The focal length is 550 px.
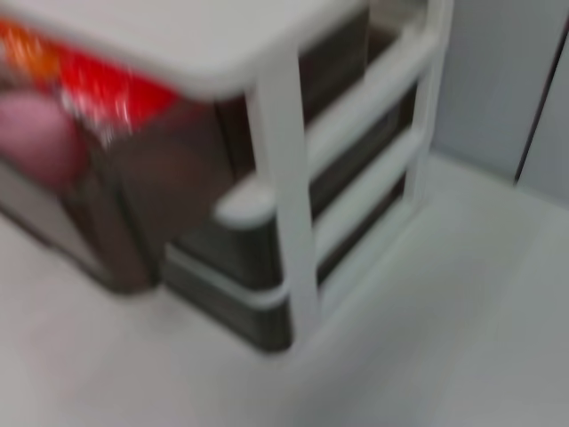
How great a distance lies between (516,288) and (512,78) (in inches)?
7.90

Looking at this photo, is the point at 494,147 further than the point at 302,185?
Yes

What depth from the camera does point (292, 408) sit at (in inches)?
17.29

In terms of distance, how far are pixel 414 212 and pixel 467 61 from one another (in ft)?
0.524

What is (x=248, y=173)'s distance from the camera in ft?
1.005

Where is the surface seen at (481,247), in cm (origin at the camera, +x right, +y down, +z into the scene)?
(19.8, 3.7, 52.2)

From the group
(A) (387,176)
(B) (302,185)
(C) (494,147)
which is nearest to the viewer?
(B) (302,185)

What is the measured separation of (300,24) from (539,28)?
330mm

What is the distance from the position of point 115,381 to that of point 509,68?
45.5 cm

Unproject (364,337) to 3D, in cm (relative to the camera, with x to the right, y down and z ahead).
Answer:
(8.1, 11.0, 47.2)

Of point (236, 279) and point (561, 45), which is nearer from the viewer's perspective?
point (236, 279)

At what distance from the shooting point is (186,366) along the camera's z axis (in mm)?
459

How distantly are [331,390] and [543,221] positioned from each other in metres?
0.270

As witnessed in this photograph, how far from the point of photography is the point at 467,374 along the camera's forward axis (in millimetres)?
453

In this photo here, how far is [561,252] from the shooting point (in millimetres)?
518

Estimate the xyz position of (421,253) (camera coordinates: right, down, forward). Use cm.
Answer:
(14.2, 4.2, 51.8)

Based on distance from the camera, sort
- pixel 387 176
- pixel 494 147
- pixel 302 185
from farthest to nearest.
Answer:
pixel 494 147 > pixel 387 176 > pixel 302 185

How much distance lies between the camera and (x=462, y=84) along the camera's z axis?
574mm

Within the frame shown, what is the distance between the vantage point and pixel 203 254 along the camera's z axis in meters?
0.358

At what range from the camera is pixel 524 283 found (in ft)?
1.641

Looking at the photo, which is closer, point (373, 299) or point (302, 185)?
point (302, 185)

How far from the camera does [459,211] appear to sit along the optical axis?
0.547 m

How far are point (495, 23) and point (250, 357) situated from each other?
374mm
